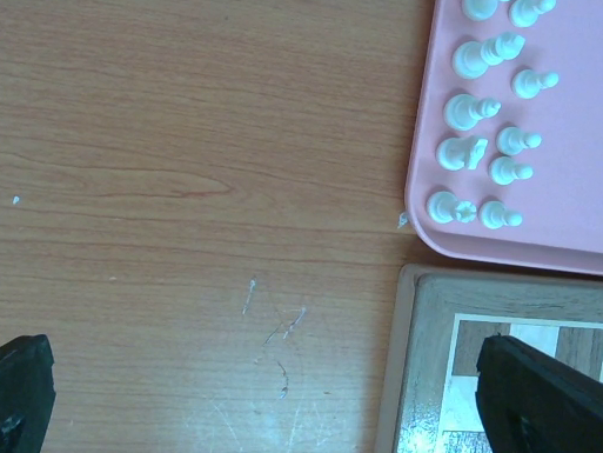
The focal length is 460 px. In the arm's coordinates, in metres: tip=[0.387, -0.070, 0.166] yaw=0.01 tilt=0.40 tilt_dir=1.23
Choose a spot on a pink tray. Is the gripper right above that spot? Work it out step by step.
Pink tray: at (581, 201)
Spot straight below the gripper: (223, 247)
Error right in the image ≈ 0.209 m
Error up in the image ≈ 0.023 m
Image right, in the arm's axes = (cos(yaw), sin(yaw)) = (cos(0.01), sin(0.01)) = (1.000, 0.010)
Image up, in the arm's axes = (-sin(yaw), cos(yaw)) = (-0.010, 1.000)
Move = error right × image right + error up × image up = 0.209 × (1.000, 0.010) + 0.023 × (-0.010, 1.000) = (0.209, 0.025) m
Goal = tip + move = (0.387, -0.070) + (0.209, 0.025) = (0.596, -0.045) m
Distance to move = √(0.209² + 0.025²) = 0.210 m
Lined up (within 0.02 m)? 0.210 ≥ 0.02, so no
